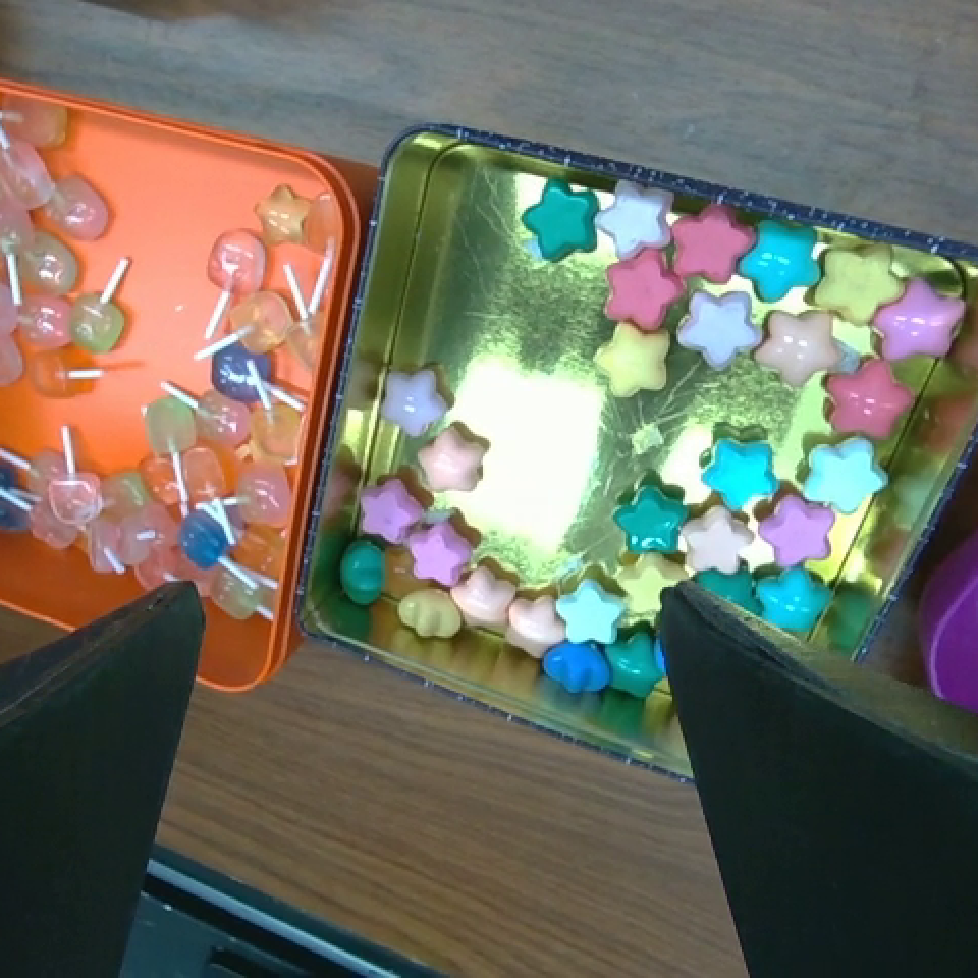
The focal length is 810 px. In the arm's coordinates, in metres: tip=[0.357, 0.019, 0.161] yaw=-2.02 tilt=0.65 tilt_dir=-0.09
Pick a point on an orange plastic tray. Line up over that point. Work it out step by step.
Orange plastic tray: at (180, 182)
Where the gripper would land: (536, 446)
Error right in the image: about -0.133 m
Error up in the image: about 0.091 m
Image right, in the arm's axes = (cos(yaw), sin(yaw)) = (cos(-2.02), sin(-2.02)) = (-0.434, -0.901)
Image up, in the arm's axes = (-sin(yaw), cos(yaw)) = (0.901, -0.434)
Move = error right * image right + error up * image up = -0.133 * (-0.434, -0.901) + 0.091 * (0.901, -0.434) = (0.140, 0.080) m
Goal = tip + move = (0.357, 0.019) + (0.140, 0.080) = (0.497, 0.099) m
Length of the move = sqrt(0.140^2 + 0.080^2) = 0.161 m
Lined up to begin with (within 0.02 m)? 0.161 >= 0.02, so no
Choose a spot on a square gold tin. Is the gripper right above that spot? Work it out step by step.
Square gold tin: at (455, 300)
Where the gripper would land: (536, 446)
Error right in the image: about -0.029 m
Error up in the image: about 0.049 m
Image right, in the arm's axes = (cos(yaw), sin(yaw)) = (cos(-2.02), sin(-2.02)) = (-0.434, -0.901)
Image up, in the arm's axes = (-sin(yaw), cos(yaw)) = (0.901, -0.434)
Move = error right * image right + error up * image up = -0.029 * (-0.434, -0.901) + 0.049 * (0.901, -0.434) = (0.057, 0.005) m
Goal = tip + move = (0.357, 0.019) + (0.057, 0.005) = (0.414, 0.024) m
Length of the move = sqrt(0.057^2 + 0.005^2) = 0.057 m
Lined up (within 0.02 m)? 0.057 >= 0.02, so no
